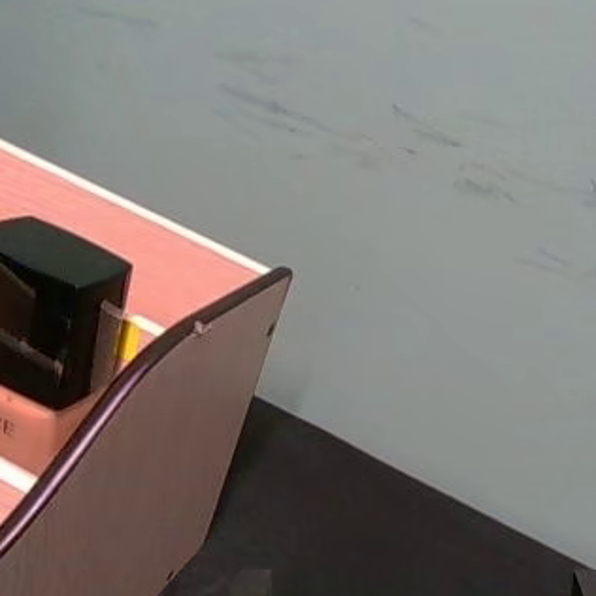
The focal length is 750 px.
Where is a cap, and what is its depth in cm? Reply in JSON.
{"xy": [42, 293], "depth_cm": 19.3}
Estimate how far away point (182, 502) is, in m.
0.271
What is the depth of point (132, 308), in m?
0.290
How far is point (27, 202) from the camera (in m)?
0.289
